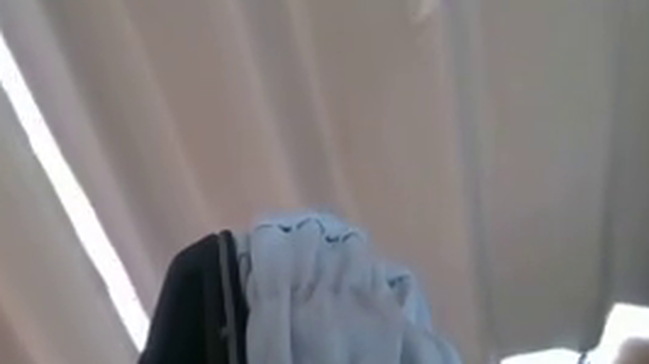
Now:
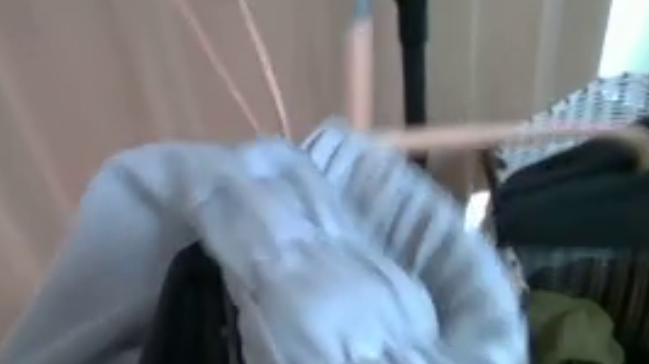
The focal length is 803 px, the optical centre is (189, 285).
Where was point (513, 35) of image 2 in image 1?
out of view
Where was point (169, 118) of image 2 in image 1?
[453, 38]
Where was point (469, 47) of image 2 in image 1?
out of view
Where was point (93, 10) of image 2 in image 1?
out of view
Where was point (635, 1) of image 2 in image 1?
out of view
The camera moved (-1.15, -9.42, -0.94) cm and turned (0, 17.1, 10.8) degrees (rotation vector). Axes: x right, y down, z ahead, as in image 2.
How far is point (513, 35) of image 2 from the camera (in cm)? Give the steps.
Same point in image 1: out of view, so can't triangulate
Depth ~ 127.3 cm
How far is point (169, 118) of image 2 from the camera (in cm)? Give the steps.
Same point in image 1: (453, 38)
Lens distortion: small
Without the rotation = (453, 38) rotated by (0, -17.1, -10.8) degrees = (158, 27)
Disparity in y = 27 - 118 = -91 px
Pixels from centre = 27 - 285 = -258 px
Depth = (focal length * move down - pixels from centre * move ahead) / disparity = (803 * (-9.42) - (-258) * (-0.94)) / (-91) = (-7564.26 - 242.52) / (-91) = -7806.78 / (-91) = 85.8 cm
